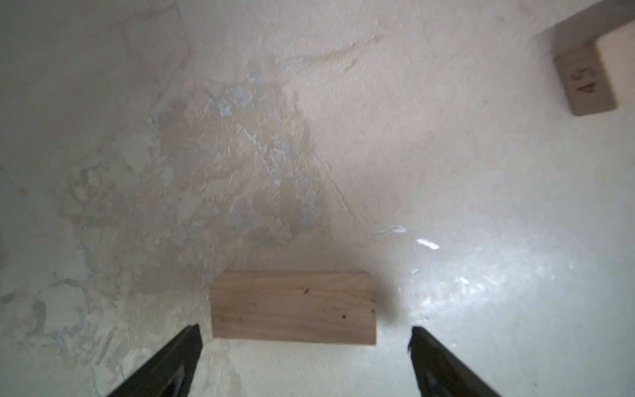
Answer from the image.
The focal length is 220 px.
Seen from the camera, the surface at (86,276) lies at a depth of 0.13 meters.
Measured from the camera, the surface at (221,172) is 0.11 meters away.
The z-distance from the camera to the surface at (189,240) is 0.12 meters.
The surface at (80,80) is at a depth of 0.11 meters.
